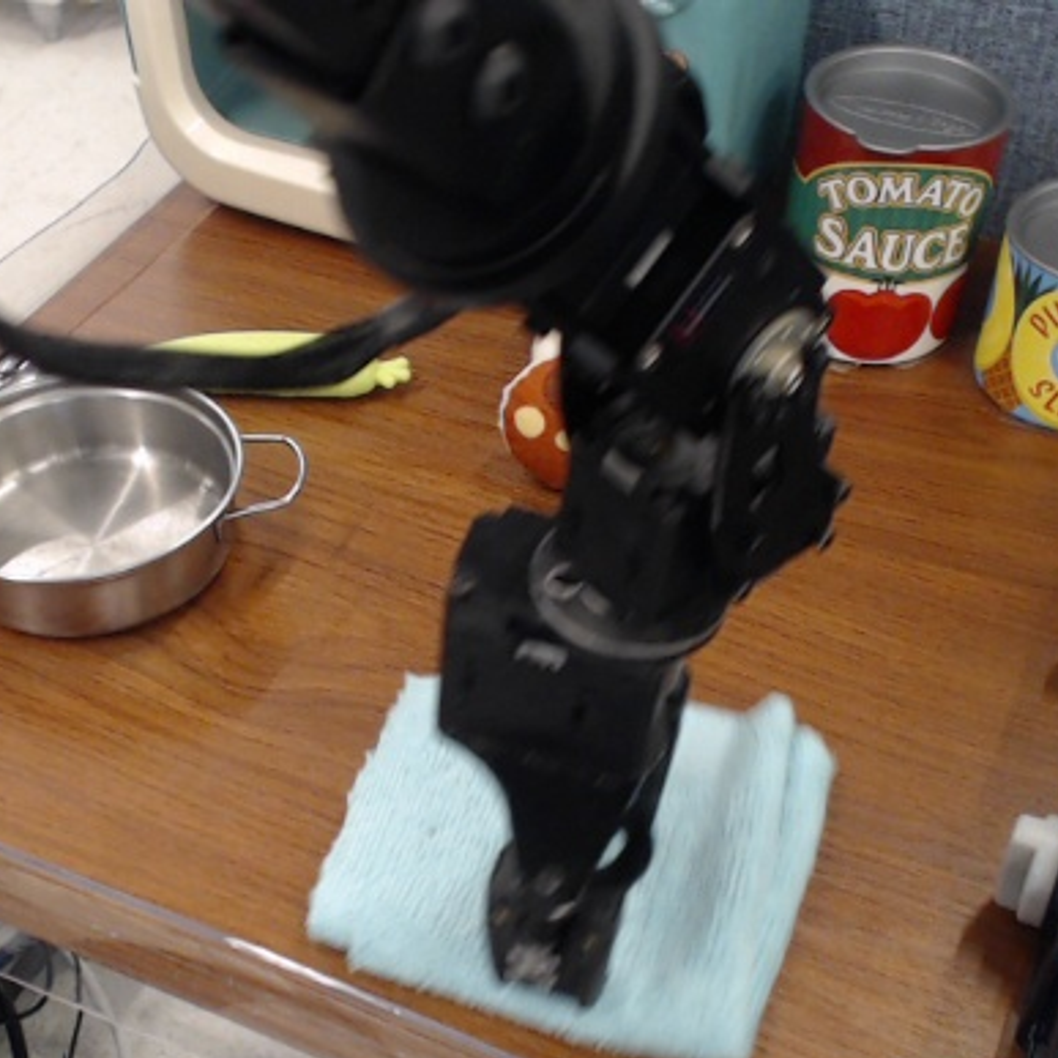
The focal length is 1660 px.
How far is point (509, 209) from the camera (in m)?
0.20
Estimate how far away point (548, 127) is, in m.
0.20
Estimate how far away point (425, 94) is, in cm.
18.1
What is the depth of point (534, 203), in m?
0.20
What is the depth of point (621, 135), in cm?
20.2
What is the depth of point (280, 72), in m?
0.19
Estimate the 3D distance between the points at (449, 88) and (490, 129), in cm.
1.0
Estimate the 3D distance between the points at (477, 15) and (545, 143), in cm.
2.3
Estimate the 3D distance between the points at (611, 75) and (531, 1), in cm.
1.5
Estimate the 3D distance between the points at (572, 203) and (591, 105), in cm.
1.2
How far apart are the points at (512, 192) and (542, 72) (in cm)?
1.4
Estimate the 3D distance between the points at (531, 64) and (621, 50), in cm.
1.3
